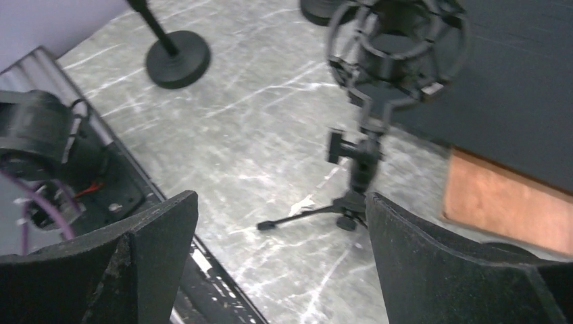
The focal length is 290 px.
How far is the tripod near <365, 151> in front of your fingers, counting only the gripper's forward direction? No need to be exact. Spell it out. four centimetres
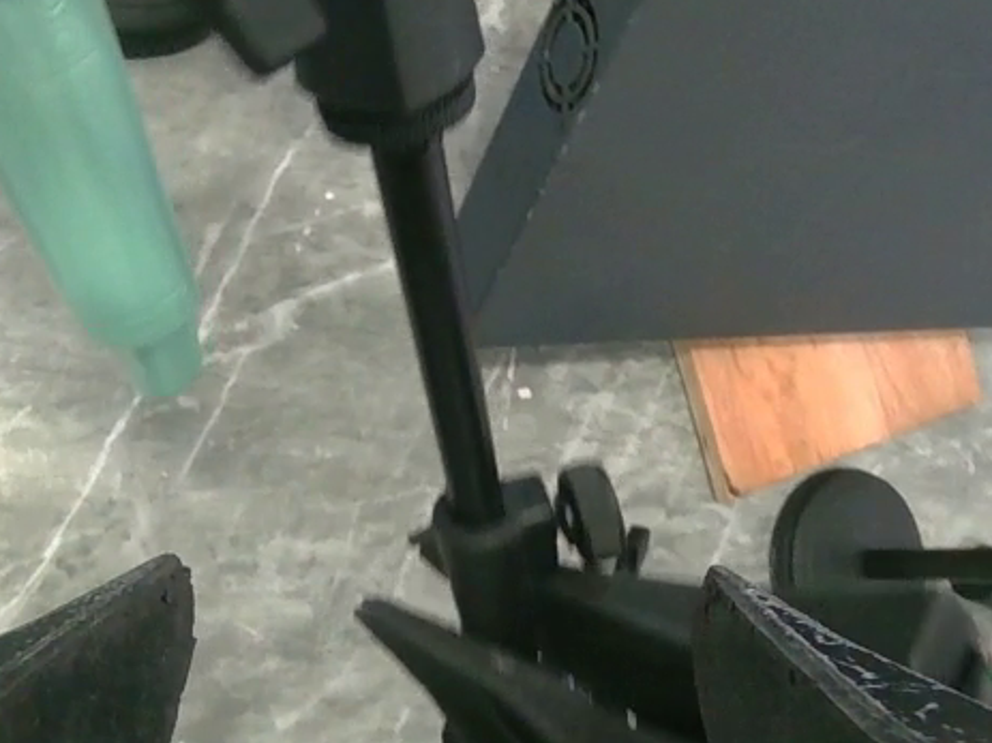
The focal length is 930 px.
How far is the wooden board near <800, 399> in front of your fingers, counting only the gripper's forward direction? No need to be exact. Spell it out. twenty-seven centimetres
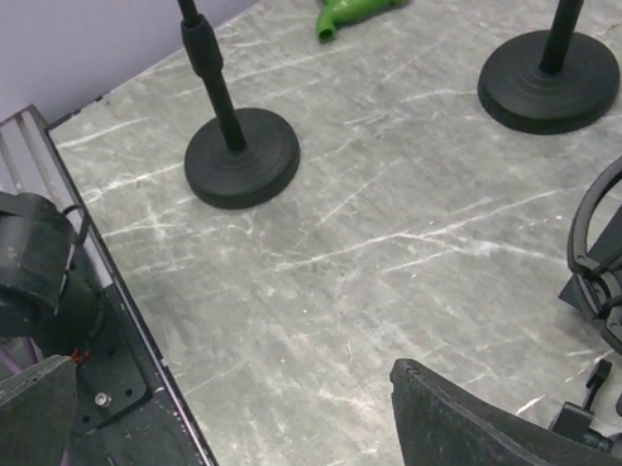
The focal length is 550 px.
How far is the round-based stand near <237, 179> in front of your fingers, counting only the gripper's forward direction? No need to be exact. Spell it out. thirty-two centimetres
